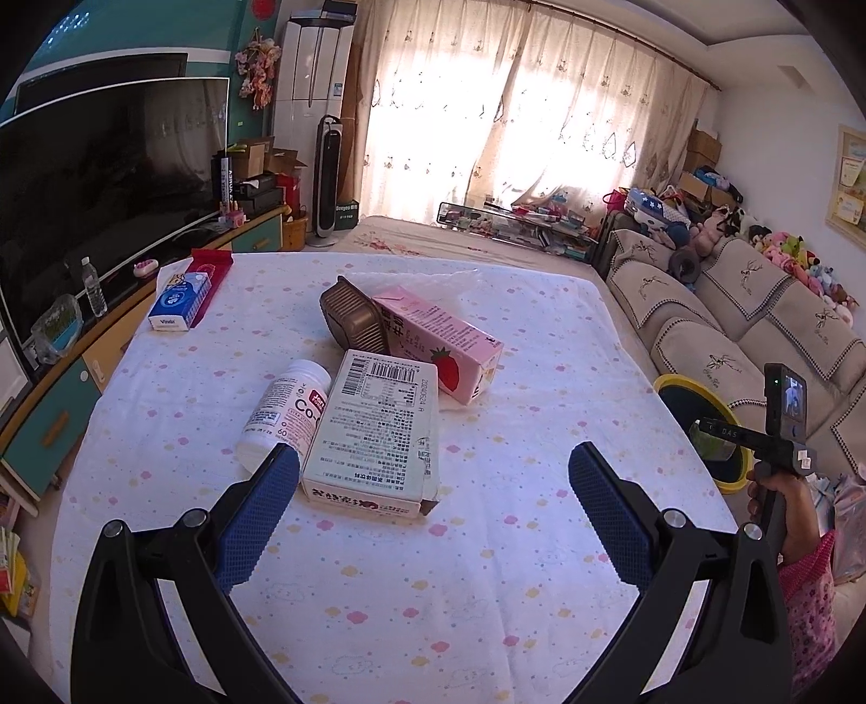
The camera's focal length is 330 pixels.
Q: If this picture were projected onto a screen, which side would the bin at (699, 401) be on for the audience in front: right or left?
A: right
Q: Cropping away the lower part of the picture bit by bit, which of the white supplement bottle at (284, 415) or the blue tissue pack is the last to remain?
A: the blue tissue pack
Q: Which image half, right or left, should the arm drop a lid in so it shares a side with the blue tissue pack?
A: left
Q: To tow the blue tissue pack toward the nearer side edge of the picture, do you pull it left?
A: yes
